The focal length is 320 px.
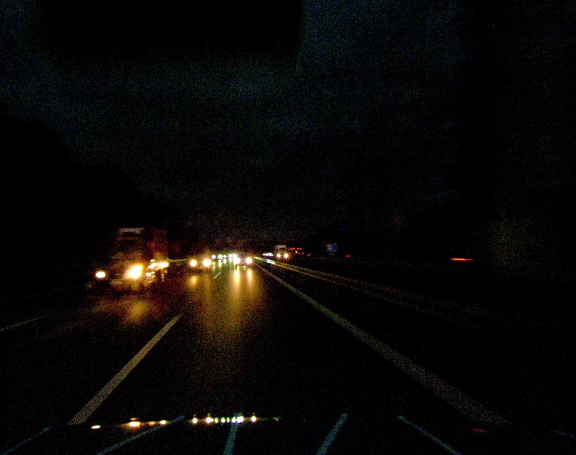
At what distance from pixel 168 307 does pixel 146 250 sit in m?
5.26

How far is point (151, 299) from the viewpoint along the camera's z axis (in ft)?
36.3

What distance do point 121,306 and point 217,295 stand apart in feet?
11.9

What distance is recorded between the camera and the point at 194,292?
1291 cm

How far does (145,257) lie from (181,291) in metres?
2.25

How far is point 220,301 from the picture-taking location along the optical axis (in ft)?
33.9

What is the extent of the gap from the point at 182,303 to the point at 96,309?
2.71 meters

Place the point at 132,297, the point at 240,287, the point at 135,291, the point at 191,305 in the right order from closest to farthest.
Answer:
the point at 191,305
the point at 132,297
the point at 135,291
the point at 240,287

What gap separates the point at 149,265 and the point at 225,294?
4.33 m

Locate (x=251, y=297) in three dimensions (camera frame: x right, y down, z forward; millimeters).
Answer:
(-1313, 2539, 11331)

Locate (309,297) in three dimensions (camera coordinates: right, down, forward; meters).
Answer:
(0.75, 2.55, 11.65)

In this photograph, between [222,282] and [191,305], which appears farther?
[222,282]

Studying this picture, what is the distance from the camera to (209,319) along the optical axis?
7.66 meters

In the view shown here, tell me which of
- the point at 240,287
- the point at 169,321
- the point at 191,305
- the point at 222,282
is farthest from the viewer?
the point at 222,282

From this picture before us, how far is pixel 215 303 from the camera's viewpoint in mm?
10075

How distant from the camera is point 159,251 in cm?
1573

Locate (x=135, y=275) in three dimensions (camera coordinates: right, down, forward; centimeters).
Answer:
(-642, 200, 1248)

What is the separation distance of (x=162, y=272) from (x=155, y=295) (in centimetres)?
455

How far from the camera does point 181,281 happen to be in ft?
59.2

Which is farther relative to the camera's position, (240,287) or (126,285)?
(240,287)

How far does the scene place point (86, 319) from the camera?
7643mm

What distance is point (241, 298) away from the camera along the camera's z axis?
11160 mm

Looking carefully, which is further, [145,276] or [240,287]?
[240,287]
